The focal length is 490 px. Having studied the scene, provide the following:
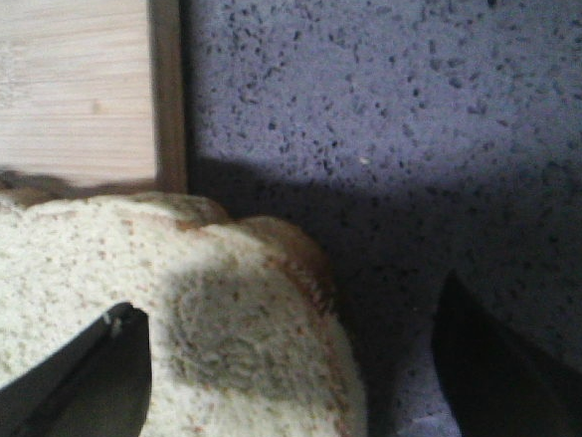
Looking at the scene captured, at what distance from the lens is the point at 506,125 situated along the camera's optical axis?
0.420 ft

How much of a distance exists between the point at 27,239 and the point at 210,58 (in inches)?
3.25

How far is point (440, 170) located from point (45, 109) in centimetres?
13.0

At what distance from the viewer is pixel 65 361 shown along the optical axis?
86 mm

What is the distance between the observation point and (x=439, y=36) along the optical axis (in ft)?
0.428

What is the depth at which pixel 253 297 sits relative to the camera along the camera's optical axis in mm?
126

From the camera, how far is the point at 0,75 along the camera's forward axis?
0.556ft

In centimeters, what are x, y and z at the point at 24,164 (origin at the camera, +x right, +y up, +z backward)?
(-9.5, 1.9, -17.3)

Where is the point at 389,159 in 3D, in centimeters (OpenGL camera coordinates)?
(2.8, 1.7, -14.0)

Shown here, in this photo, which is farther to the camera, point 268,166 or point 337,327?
point 268,166

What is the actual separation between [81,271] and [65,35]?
76mm

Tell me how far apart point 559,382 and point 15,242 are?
15.5 centimetres

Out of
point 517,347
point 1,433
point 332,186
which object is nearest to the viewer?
point 1,433

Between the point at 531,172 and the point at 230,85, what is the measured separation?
9.1 cm

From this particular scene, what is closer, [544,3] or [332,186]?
[544,3]

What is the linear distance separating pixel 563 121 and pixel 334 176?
60 mm

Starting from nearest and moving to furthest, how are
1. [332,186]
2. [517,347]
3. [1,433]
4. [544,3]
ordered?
[1,433]
[517,347]
[544,3]
[332,186]

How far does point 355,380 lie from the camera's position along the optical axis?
12.8 centimetres

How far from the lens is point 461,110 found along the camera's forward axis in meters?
0.131

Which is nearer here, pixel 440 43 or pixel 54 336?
pixel 440 43

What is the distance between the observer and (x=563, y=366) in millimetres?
83

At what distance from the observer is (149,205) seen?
0.442ft

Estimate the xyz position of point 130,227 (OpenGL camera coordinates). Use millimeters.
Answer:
(-45, -3, -138)
